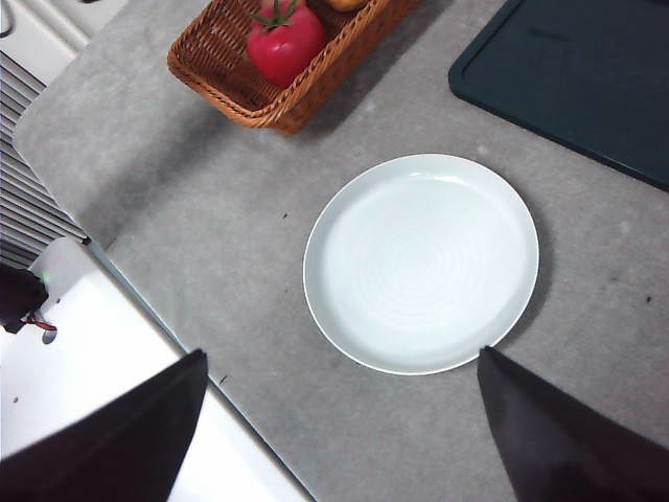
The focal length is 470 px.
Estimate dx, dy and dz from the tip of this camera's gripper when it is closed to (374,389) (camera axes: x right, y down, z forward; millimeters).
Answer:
(23, 77, 235)

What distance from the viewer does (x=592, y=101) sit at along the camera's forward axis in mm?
381

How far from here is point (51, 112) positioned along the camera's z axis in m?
0.664

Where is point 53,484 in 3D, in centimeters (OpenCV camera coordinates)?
(-4.1, 3.4, 6.8)

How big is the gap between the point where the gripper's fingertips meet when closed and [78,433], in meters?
0.062

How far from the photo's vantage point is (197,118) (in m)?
0.551

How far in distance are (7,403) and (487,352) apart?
0.544 metres

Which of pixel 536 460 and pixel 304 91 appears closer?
pixel 536 460

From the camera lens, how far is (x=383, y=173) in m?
0.413

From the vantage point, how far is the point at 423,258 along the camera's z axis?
38.1 cm

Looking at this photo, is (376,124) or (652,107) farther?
(376,124)

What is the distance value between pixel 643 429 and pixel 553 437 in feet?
0.867

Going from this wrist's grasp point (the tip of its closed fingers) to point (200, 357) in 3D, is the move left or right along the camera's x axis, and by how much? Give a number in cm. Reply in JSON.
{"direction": "left", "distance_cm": 3.6}

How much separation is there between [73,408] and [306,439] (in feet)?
0.805

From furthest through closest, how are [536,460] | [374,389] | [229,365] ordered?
[229,365] > [374,389] > [536,460]

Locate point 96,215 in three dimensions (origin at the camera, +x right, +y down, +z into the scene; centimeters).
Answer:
(-28.3, -3.9, 54.5)

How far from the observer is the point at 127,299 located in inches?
19.00

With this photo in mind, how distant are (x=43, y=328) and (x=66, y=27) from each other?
1.152 metres

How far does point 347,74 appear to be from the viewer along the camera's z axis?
1.597 ft

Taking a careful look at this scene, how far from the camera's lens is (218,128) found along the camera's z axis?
20.93 inches

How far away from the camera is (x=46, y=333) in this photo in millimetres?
500

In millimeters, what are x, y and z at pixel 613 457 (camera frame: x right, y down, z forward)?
(42, 32, 73)

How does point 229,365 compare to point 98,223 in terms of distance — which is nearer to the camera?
point 229,365

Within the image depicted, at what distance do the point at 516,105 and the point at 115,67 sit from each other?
53.8 centimetres

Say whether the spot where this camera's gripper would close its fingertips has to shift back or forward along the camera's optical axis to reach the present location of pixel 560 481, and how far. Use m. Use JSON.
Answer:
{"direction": "back", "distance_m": 0.038}

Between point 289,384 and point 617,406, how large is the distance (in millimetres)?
234

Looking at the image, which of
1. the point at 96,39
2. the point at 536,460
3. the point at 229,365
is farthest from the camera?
the point at 96,39
